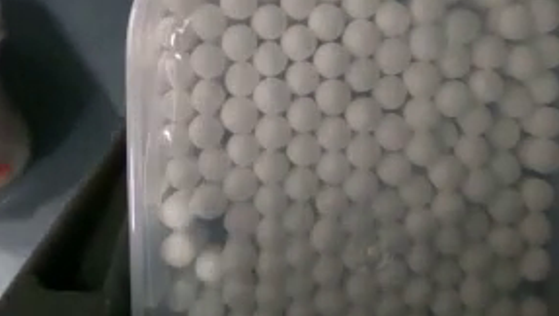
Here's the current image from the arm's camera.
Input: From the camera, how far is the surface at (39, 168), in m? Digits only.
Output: 0.233
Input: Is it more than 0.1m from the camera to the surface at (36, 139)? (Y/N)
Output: Y
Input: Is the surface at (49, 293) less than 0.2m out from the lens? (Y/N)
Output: Y
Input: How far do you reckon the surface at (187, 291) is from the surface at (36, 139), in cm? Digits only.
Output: 16.8
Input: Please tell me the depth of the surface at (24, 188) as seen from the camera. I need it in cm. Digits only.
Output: 23.1
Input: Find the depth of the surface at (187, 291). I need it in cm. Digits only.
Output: 8.8
